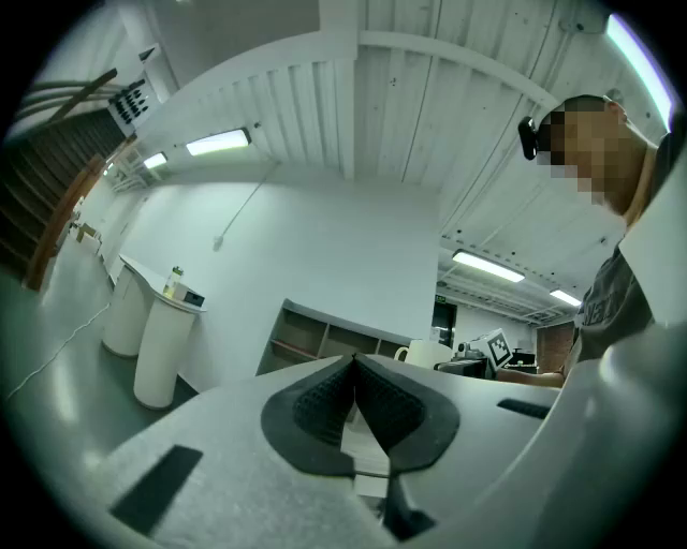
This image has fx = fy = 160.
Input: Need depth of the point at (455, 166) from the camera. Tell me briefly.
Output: It's about 121.9 cm away.
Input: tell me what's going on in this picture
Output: a fisheye view past a black gripper shows a bright white room with a mug, an empty shelf unit, a curved white table and a person in a cap off to the right.
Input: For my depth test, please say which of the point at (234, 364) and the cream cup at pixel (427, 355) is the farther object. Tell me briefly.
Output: Looks like the point at (234, 364).
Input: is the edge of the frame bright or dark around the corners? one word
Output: dark
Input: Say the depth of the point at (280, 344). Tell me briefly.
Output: About 86.8 cm.
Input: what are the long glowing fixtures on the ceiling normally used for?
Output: lighting up the room
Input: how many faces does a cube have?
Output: six faces
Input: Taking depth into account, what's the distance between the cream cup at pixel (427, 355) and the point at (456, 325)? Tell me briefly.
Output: Just about 423.8 cm.
